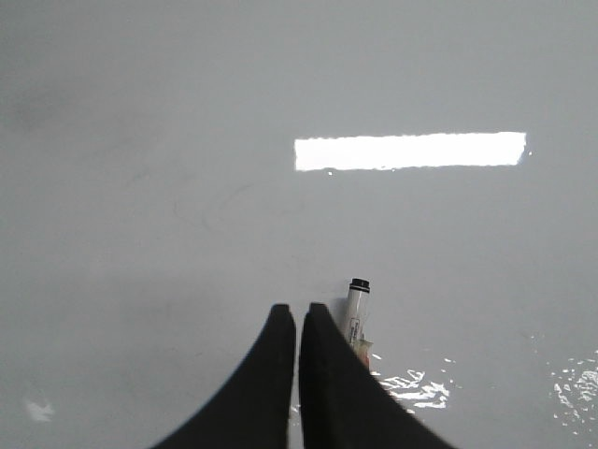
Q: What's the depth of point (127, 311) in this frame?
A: About 34.8 centimetres.
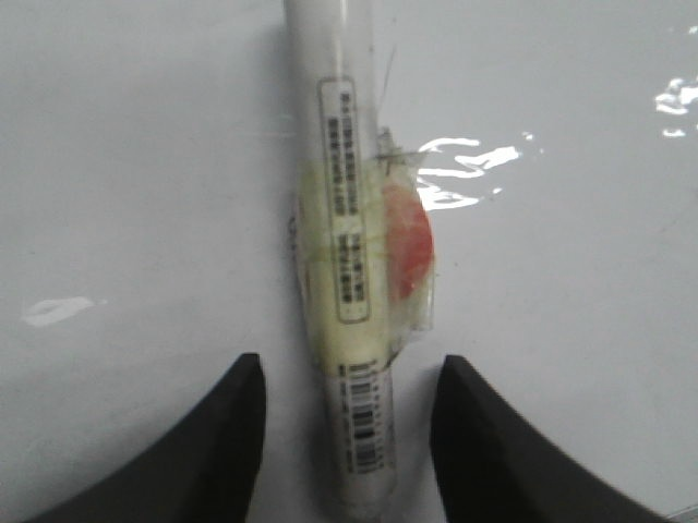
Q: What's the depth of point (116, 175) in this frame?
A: About 11.8 centimetres.
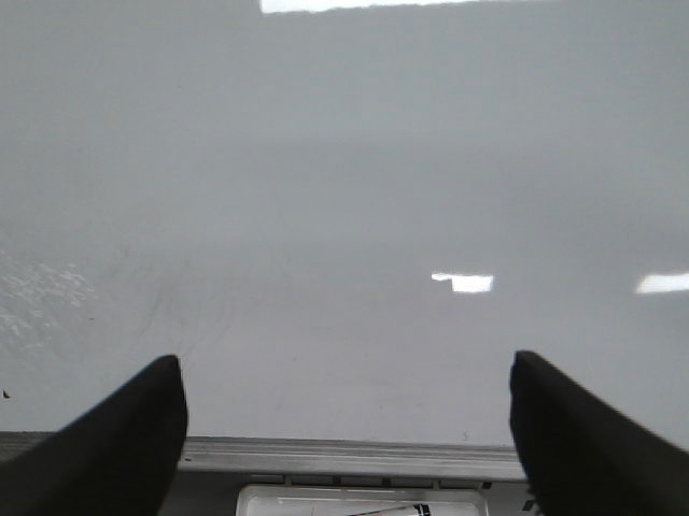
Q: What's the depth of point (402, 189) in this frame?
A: About 29.9 centimetres.
